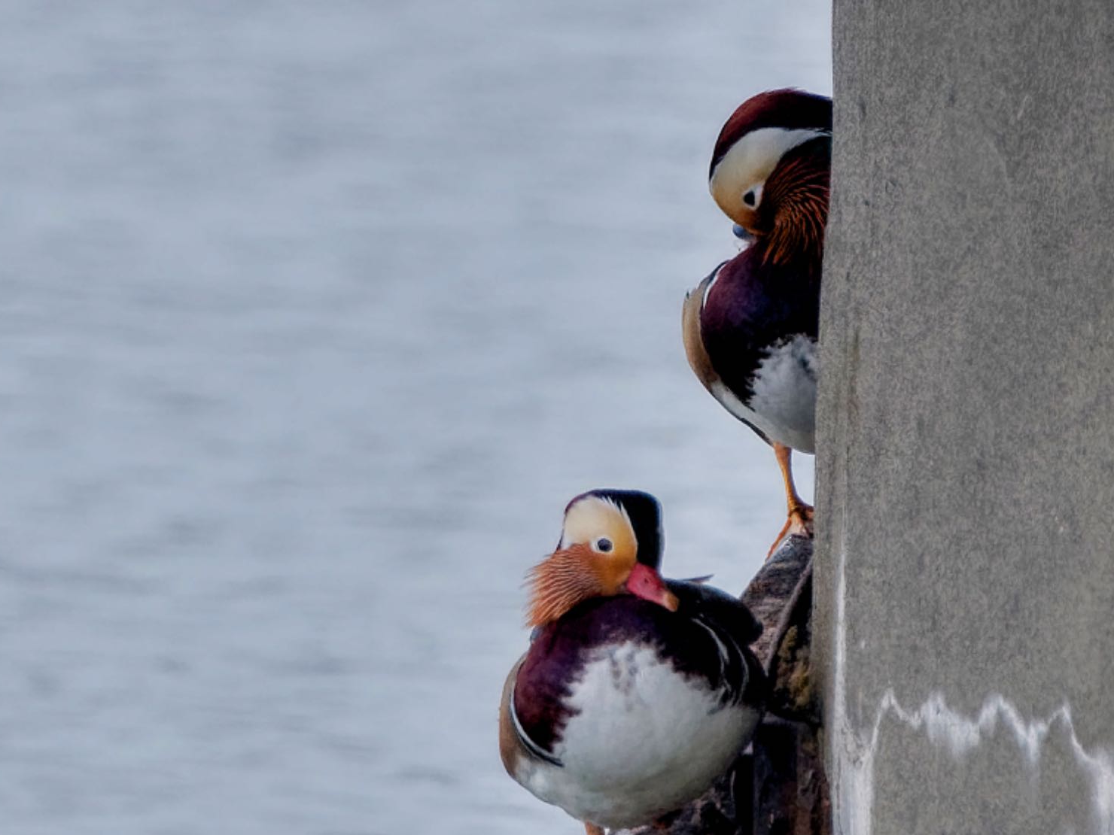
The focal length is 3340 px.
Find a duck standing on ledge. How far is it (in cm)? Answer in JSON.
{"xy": [768, 277], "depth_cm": 197.0}
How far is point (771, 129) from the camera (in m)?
1.951
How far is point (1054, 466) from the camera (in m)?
1.382
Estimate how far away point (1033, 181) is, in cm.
141.3
